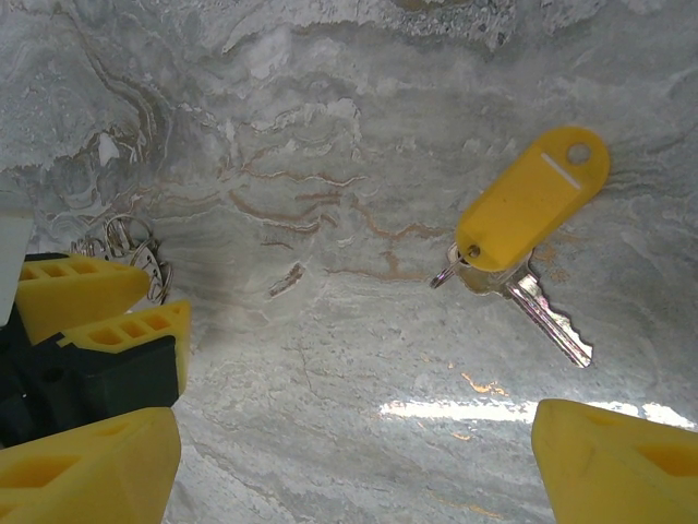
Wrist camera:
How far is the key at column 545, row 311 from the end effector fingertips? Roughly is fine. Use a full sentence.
The distance from the fingertips to the key at column 545, row 311 is 70 mm.
